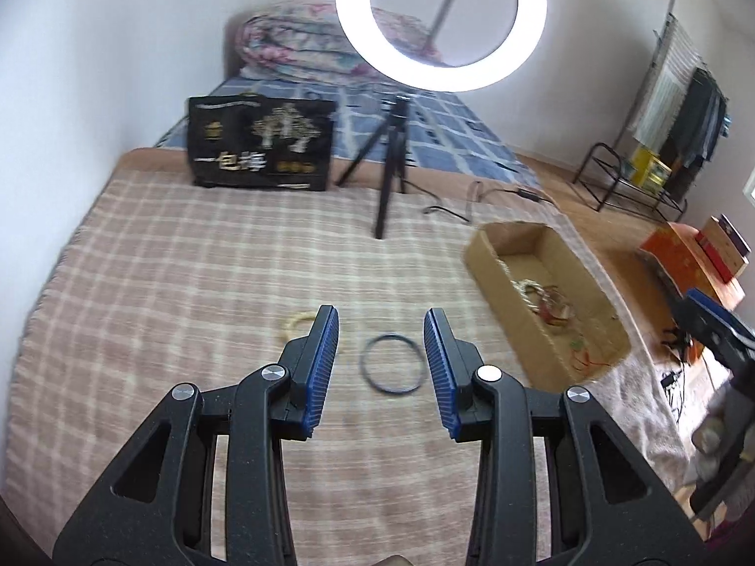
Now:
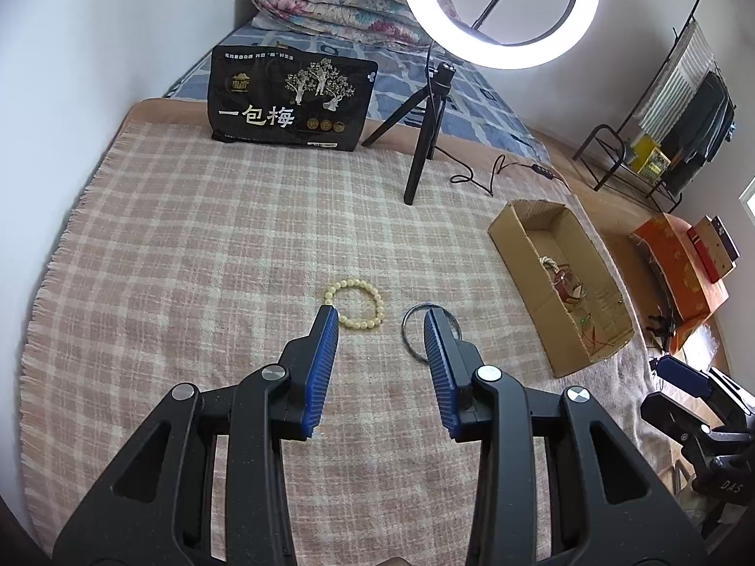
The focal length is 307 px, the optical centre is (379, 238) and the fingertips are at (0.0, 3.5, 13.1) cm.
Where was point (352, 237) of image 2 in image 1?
[315, 272]
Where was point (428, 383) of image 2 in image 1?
[387, 413]
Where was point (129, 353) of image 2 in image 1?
[105, 371]
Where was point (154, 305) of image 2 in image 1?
[129, 330]
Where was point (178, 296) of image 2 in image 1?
[151, 323]
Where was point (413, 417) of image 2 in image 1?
[370, 447]
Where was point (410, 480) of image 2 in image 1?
[366, 512]
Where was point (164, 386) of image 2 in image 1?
[132, 402]
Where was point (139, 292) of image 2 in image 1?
[118, 319]
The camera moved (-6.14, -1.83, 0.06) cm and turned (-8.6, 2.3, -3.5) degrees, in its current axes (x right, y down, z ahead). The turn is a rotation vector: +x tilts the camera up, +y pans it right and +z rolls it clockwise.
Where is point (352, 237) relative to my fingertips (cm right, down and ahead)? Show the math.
Match in image 1: (315, 272)
Lens distortion: small
Corrected for the turn = (315, 272) rotated by (8.6, -2.3, 3.5) degrees = (302, 222)
Parallax in x = 302 - 352 = -50 px
Pixels from centre = 302 - 379 = -77 px
Depth = (focal length * move right - pixels from centre * move ahead) / parallax = (307 * (-6.14) - (-77) * 0.06) / (-50) = (-1884.98 - (-4.62)) / (-50) = -1880.36 / (-50) = 37.6 cm
Right of the camera = (x - centre x) * depth / focal length = (352 - 379) * 37.6 / 307 = -3.3 cm
Down from the camera = (y - centre y) * depth / focal length = (237 - 238) * 37.6 / 307 = -0.1 cm
From the fingertips = (right, down, depth) - fingertips = (-3.3, -0.1, 37.6) - (0.0, 3.5, 13.1) = (-3.3, -3.6, 24.5) cm
Would closing now pinch that exact spot? no
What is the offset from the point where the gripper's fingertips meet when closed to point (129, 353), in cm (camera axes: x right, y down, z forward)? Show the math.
Match in image 1: (105, 371)
Lens distortion: too large to triangulate
Depth ~ 19.7 cm
Right of the camera ~ -23.2 cm
Down from the camera ~ 10.8 cm
From the fingertips = (right, down, depth) - fingertips = (-23.2, 10.8, 19.7) - (0.0, 3.5, 13.1) = (-23.2, 7.3, 6.6) cm
Would closing now pinch that exact spot? no
